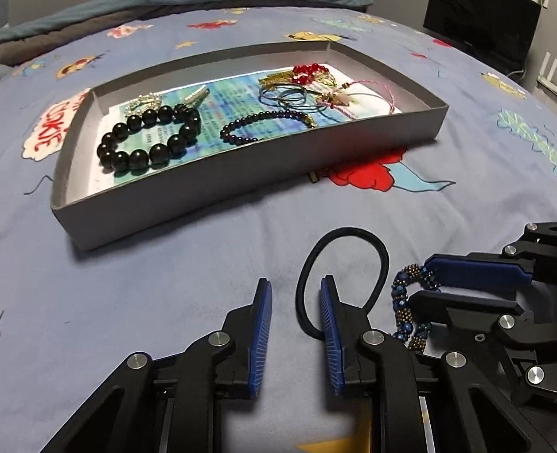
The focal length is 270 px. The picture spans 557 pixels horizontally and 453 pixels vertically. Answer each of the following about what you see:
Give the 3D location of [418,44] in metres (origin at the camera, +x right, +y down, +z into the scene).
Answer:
(0.354, -0.470, 0.521)

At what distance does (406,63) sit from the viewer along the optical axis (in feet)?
1.230

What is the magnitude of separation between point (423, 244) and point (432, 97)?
15.3 cm

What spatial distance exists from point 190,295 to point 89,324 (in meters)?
0.056

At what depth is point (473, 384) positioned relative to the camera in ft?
0.163

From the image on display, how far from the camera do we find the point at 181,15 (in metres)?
0.681

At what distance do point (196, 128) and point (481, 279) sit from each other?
0.698ft

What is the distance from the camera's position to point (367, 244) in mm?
135

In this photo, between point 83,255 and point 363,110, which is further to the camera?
point 363,110

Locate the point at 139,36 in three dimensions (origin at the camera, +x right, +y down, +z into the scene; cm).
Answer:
(-35.8, -46.6, 49.2)

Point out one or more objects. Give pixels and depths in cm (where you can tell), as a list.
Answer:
- thin dark bead bracelet (262, 124)
- grey tray (226, 193): 14.9 cm
- blue cartoon-print sheet (119, 281): 12.0 cm
- black bead bracelet (148, 139)
- black hair tie (344, 268)
- dark monitor (481, 22): 83.0 cm

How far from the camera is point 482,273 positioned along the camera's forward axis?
0.107m

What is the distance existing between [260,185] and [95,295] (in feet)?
0.365

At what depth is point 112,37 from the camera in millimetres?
504

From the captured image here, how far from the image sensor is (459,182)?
168mm

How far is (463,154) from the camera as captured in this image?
0.636 ft

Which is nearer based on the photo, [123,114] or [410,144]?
[410,144]
